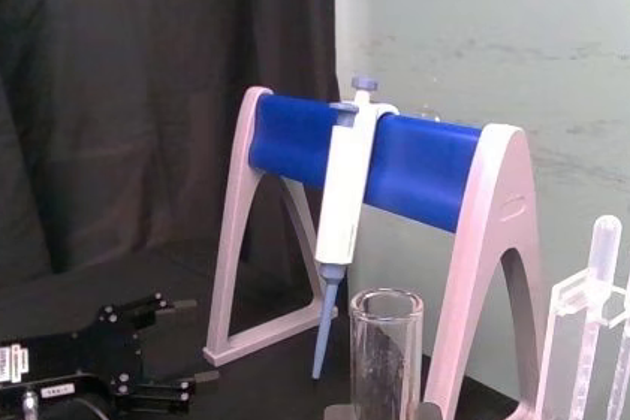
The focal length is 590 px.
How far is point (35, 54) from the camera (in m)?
0.737
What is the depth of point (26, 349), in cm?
41.8
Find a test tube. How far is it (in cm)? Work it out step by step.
Pixel: (392, 377)
Opposite edges: (353, 416), (416, 416)
Apparent size = 416 - 353 = 63 px
Physical size: about 1.5 cm
Distance = focal length * physical size / apparent size = 590 * 1.5 / 63 = 14.0 cm
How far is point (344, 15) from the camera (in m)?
0.960
